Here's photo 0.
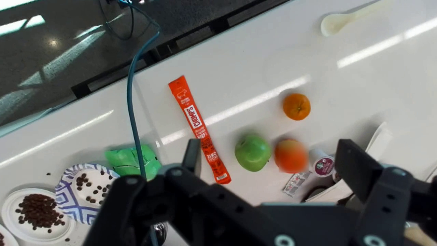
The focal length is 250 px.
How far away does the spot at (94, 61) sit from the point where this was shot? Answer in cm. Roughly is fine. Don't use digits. one hundred twenty-six centimetres
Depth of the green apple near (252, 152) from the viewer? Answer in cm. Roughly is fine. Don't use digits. forty-eight centimetres
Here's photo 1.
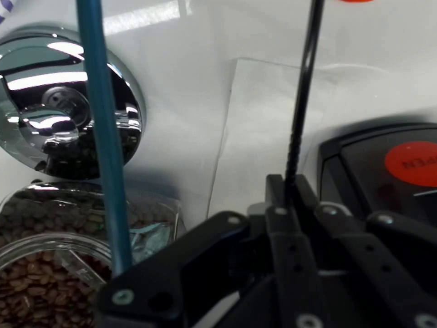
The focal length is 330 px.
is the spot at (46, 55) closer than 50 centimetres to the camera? yes
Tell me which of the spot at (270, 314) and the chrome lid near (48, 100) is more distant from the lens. the chrome lid near (48, 100)
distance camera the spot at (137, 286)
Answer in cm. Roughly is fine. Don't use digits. nine centimetres
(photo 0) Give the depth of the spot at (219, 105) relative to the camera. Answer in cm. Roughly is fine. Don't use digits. fifty centimetres
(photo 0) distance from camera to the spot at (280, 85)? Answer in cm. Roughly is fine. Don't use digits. forty-nine centimetres
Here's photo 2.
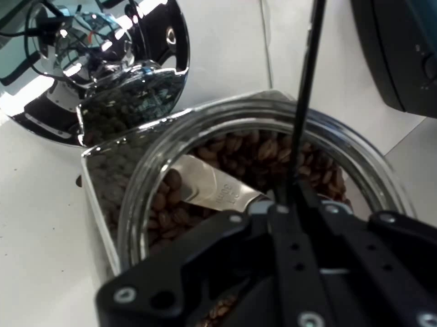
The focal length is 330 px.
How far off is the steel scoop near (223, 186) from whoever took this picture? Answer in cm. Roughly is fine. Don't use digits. seventeen centimetres
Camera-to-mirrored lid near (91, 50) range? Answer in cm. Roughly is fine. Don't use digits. twenty-one centimetres
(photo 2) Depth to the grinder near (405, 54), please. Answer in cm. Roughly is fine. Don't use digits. twenty-seven centimetres
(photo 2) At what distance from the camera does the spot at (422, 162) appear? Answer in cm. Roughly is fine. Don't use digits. thirty-five centimetres
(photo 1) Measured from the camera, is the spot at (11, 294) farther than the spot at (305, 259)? yes
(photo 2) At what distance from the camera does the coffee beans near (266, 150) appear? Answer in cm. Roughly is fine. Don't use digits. eighteen centimetres
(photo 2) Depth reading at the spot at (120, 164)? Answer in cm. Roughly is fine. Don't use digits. seventeen centimetres
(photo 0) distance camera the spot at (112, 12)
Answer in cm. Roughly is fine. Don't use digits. one hundred nineteen centimetres
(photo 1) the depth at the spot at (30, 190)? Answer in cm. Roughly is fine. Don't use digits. twenty-six centimetres
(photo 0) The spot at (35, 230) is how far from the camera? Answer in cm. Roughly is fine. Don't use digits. fifty-seven centimetres
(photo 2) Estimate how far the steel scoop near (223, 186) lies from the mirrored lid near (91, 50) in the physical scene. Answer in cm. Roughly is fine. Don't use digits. twelve centimetres
